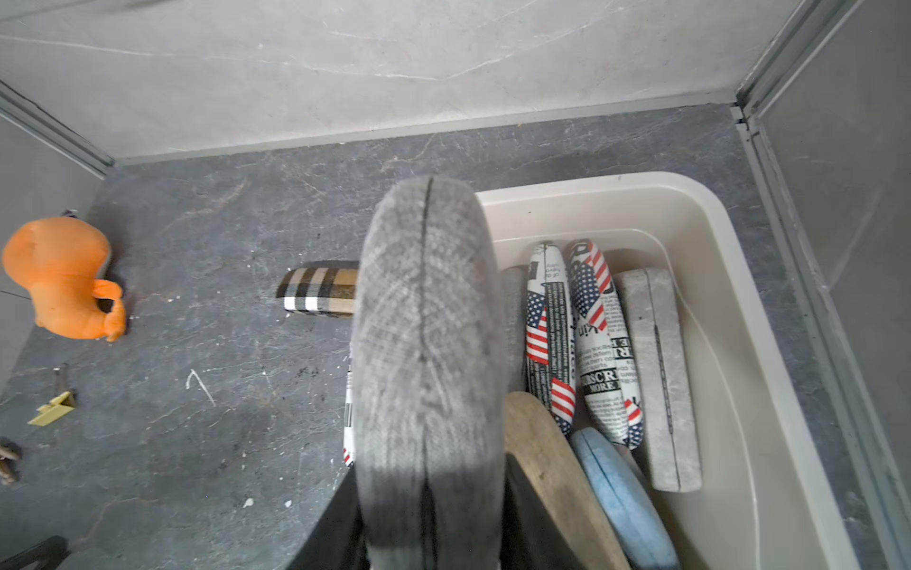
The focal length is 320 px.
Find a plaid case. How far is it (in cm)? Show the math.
Pixel: (314, 289)
Edges: (316, 267), (316, 314)
Span in pixels = 314 - 267 = 47 px
Actual span ~ 6.1 cm
Distance from the camera = focal length * actual span / span in pixels = 320 * 6.1 / 47 = 41.5 cm
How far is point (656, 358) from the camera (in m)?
0.24
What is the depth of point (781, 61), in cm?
41.1
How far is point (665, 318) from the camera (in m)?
0.24
